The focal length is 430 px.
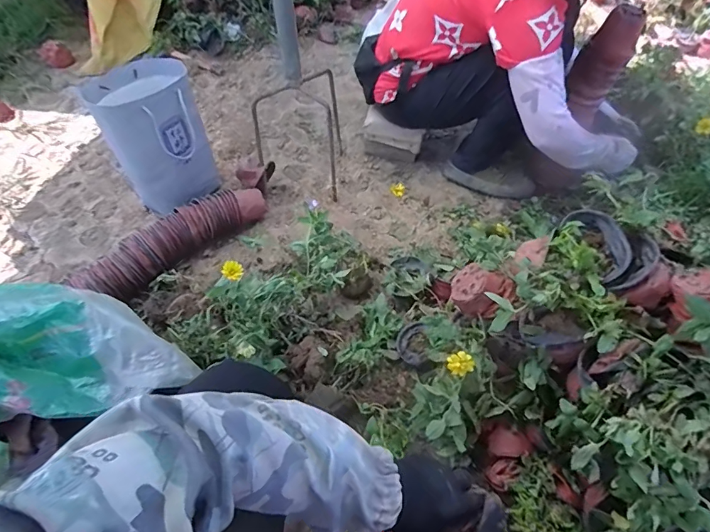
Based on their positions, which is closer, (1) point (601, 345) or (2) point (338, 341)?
(1) point (601, 345)

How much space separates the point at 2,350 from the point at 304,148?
934 millimetres

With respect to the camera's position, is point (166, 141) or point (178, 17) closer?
point (166, 141)

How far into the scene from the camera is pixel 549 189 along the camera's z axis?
1162 millimetres

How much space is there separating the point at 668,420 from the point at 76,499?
0.594 metres

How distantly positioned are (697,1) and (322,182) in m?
2.036

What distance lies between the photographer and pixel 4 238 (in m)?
1.122

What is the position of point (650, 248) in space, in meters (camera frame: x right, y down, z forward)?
(0.405, -0.024, 0.576)

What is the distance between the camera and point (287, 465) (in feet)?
1.125

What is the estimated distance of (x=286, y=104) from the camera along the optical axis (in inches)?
58.37

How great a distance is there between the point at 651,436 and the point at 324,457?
0.383 metres

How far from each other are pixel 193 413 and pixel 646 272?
568 mm

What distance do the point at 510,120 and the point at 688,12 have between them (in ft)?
5.580

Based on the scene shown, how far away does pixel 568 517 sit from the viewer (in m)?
0.592

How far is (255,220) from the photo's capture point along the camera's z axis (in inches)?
44.06

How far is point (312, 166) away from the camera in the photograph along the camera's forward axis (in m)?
1.301

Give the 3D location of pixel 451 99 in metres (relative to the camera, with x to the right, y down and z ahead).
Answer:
(0.232, -0.400, 1.015)

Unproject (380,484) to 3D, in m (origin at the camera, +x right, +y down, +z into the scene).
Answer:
(0.024, 0.204, 0.398)

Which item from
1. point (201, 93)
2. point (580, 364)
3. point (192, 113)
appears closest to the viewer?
point (580, 364)

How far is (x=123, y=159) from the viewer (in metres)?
1.046

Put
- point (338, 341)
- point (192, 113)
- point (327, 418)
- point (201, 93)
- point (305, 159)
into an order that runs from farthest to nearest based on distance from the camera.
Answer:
point (201, 93) > point (305, 159) > point (192, 113) > point (338, 341) > point (327, 418)

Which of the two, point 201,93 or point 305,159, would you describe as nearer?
point 305,159

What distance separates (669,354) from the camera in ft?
1.760
